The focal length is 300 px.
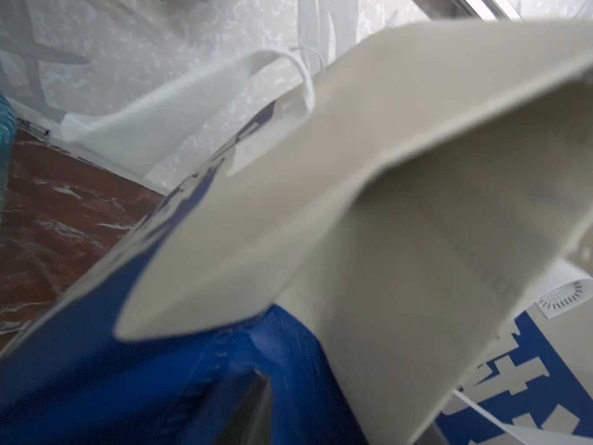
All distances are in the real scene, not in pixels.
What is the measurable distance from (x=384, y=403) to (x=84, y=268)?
0.932 ft

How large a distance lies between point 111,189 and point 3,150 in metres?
0.178

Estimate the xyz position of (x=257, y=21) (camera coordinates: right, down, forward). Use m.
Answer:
(-0.042, -0.217, 0.349)

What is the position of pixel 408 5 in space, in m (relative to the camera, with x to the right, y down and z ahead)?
(0.137, -0.246, 0.344)

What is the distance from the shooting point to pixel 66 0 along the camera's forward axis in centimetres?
33.5

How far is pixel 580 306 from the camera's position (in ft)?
0.527

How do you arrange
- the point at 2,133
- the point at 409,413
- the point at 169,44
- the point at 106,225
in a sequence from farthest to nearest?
the point at 169,44, the point at 106,225, the point at 2,133, the point at 409,413

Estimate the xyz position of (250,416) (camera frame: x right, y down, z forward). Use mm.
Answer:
(-10, 43, 73)

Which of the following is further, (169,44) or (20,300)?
(169,44)

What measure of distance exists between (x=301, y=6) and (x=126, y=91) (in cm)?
22.8

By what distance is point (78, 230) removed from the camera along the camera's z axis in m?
0.302

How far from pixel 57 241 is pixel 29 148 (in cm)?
13.6

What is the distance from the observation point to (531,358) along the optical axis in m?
0.163

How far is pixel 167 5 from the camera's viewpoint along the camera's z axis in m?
0.340

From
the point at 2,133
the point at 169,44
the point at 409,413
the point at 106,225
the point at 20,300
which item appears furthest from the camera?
the point at 169,44

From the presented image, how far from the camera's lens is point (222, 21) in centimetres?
34.8

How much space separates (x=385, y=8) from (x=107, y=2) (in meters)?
0.306

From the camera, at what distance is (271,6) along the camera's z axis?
13.49 inches

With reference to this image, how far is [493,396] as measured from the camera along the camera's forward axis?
0.541 ft

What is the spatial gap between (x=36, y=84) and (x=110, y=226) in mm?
190

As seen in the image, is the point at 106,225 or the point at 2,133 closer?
the point at 2,133

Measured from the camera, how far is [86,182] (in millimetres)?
353

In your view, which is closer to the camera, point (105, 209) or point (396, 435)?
point (396, 435)
